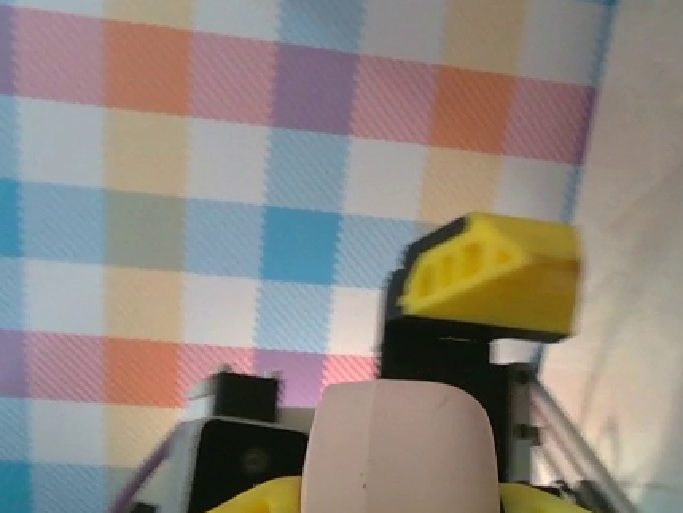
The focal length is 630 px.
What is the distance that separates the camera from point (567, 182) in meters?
0.72

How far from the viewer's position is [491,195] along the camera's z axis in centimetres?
72.1

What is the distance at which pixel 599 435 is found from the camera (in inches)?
22.01

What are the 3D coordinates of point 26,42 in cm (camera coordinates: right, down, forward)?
(-31.9, -21.7, 66.8)

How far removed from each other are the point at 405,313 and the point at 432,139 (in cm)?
52.5

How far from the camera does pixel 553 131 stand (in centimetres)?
70.5

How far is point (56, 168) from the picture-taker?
700 mm

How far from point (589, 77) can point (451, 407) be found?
697 millimetres

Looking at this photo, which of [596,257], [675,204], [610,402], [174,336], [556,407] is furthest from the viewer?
[174,336]

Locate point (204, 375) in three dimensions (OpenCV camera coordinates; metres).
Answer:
(-0.164, 0.144, 0.765)

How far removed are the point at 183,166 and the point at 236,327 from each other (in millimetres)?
194

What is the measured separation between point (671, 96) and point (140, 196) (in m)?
0.54

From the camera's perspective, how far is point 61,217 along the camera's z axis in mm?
713

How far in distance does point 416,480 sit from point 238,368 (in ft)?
2.32

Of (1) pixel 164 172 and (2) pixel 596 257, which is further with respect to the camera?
(1) pixel 164 172

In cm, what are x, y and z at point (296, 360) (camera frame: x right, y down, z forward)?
(-5.3, 12.8, 76.4)

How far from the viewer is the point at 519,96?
69.4 cm

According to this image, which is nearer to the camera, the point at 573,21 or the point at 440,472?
the point at 440,472

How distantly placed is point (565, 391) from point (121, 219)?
519mm

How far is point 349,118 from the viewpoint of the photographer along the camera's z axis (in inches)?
27.37

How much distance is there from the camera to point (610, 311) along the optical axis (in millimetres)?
564

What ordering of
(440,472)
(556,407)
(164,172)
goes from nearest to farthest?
1. (440,472)
2. (556,407)
3. (164,172)
